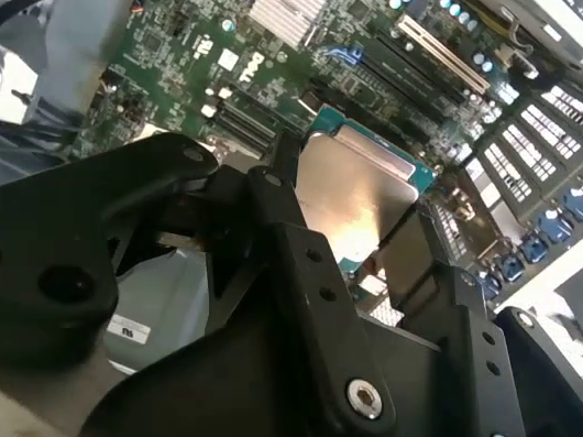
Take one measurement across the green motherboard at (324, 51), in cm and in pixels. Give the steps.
Real size: about 29.3 cm
Opposite edges: (119, 47), (501, 56)
Apparent size = sqrt((501 - 119)^2 + (56 - 47)^2) = 382 px
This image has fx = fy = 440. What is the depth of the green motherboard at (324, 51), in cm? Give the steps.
Depth = focal length * real size / apparent size = 440 * 29.3 / 382 = 33.7 cm
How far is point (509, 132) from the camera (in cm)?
34.8
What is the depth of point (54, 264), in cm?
6.2
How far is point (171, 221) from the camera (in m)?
0.099
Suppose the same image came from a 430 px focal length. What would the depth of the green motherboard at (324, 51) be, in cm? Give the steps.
Depth = focal length * real size / apparent size = 430 * 29.3 / 382 = 33.0 cm
